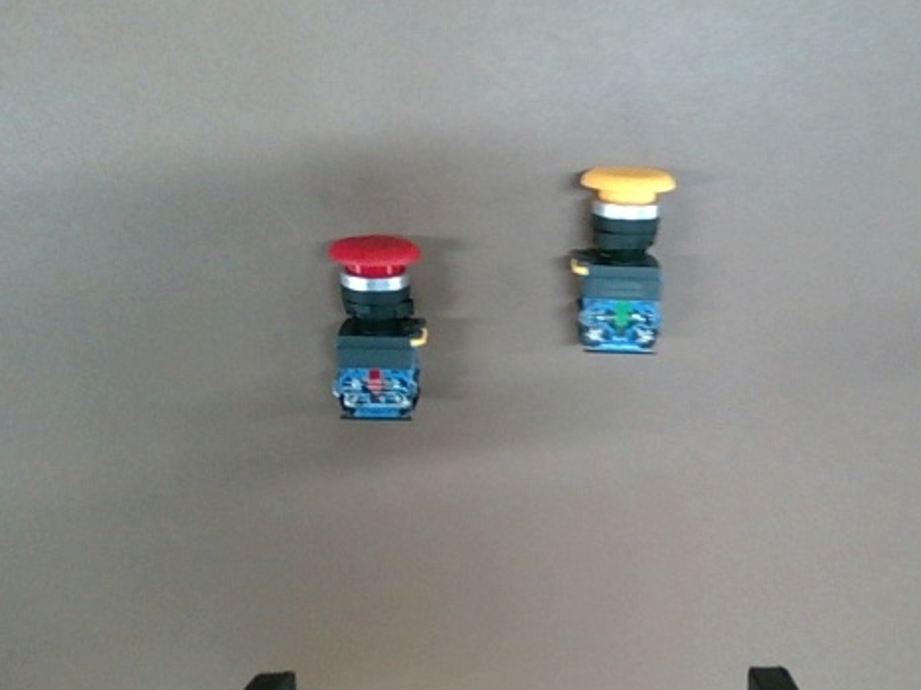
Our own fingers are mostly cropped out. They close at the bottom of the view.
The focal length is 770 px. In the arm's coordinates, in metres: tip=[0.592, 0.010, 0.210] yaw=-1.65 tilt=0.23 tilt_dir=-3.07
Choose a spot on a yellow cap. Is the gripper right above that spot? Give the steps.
Yellow cap: at (619, 184)
Where the gripper would land: (529, 375)
Gap right in the picture ≈ 0.040 m
Gap up in the picture ≈ 0.089 m
Picture right, in the arm's axes = (cos(yaw), sin(yaw)) = (cos(-1.65), sin(-1.65)) = (-0.079, -0.997)
Picture up, in the arm's axes = (-sin(yaw), cos(yaw)) = (0.997, -0.079)
Move = gap right × picture right + gap up × picture up = 0.040 × (-0.079, -0.997) + 0.089 × (0.997, -0.079) = (0.086, -0.047) m
Goal = tip + move = (0.592, 0.010) + (0.086, -0.047) = (0.678, -0.037) m
Length of the move = √(0.086² + (-0.047)²) = 0.098 m
Lined up (within 0.02 m)? 0.098 ≥ 0.02, so no
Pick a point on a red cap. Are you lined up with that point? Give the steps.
Red cap: at (374, 258)
Where the gripper would land: (529, 375)
Gap right in the picture ≈ -0.060 m
Gap up in the picture ≈ 0.063 m
Picture right, in the arm's axes = (cos(yaw), sin(yaw)) = (cos(-1.65), sin(-1.65)) = (-0.079, -0.997)
Picture up, in the arm's axes = (-sin(yaw), cos(yaw)) = (0.997, -0.079)
Move = gap right × picture right + gap up × picture up = -0.060 × (-0.079, -0.997) + 0.063 × (0.997, -0.079) = (0.068, 0.055) m
Goal = tip + move = (0.592, 0.010) + (0.068, 0.055) = (0.660, 0.065) m
Length of the move = √(0.068² + 0.055²) = 0.087 m
Lined up (within 0.02 m)? 0.087 ≥ 0.02, so no
